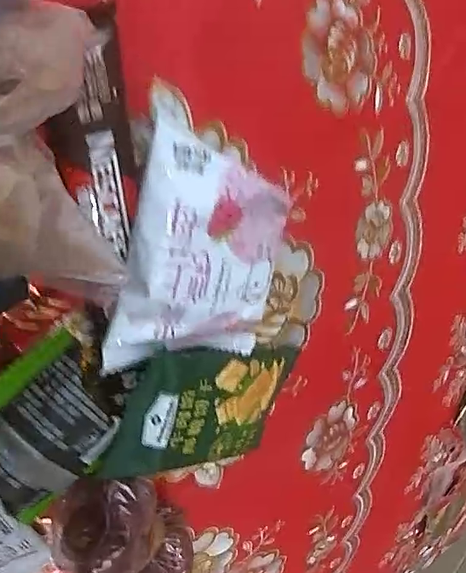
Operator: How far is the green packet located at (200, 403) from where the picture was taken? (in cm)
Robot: 19.0
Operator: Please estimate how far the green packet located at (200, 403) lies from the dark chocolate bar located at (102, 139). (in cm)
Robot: 10.5
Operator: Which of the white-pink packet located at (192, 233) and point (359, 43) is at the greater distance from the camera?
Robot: point (359, 43)
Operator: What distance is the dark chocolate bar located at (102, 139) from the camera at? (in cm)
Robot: 12.7
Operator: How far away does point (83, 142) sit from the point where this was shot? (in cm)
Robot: 12.3
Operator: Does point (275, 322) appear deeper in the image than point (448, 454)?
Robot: nope
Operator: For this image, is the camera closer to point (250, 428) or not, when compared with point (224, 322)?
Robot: nope
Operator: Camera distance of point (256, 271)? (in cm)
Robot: 18.0
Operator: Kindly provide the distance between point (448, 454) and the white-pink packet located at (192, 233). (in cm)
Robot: 36.7
